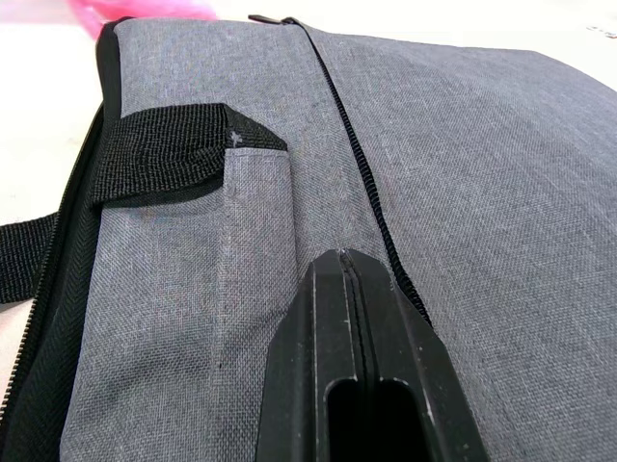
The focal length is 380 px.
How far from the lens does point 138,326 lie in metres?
0.088

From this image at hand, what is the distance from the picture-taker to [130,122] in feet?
0.414

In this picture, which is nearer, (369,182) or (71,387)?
(71,387)

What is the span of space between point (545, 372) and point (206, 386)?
0.074 metres

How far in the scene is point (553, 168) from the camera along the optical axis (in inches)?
4.82

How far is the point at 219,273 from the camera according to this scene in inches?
3.72

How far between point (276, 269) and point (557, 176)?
3.77 inches

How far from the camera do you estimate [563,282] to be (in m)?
0.097

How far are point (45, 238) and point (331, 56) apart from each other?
125mm

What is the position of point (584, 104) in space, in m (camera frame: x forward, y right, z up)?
(0.162, 0.122, 0.055)

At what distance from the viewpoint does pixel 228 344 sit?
84 mm

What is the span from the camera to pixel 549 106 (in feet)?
0.507

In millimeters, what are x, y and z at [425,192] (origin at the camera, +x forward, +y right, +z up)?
(113, 35, 11)

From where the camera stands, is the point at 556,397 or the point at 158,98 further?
the point at 158,98

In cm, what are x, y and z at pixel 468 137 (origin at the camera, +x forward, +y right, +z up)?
(13.2, 5.7, 3.3)

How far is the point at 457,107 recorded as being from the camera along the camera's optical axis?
0.471 feet

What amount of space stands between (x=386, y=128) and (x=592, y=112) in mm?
97

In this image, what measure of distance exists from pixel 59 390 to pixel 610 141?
0.606ft

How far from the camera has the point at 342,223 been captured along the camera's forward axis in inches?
4.13
